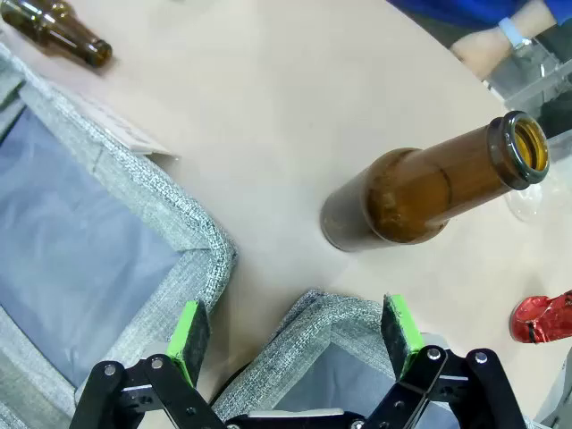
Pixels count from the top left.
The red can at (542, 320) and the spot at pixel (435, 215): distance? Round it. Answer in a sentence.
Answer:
Taking depth into account, the red can at (542, 320) and the spot at pixel (435, 215) are 23 centimeters apart.
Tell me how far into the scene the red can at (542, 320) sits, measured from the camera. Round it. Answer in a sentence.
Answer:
The camera sees the red can at (542, 320) at a depth of 25 centimeters.
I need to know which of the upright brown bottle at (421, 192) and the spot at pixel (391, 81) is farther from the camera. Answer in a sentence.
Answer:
Depth comparison of the upright brown bottle at (421, 192) and the spot at pixel (391, 81): the farther is the spot at pixel (391, 81).
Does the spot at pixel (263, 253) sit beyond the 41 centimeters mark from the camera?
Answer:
No
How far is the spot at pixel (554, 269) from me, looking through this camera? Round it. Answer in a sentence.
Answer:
From the viewpoint of this photo, the spot at pixel (554, 269) is 30 centimeters away.
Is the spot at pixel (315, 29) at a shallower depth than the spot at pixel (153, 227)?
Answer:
No
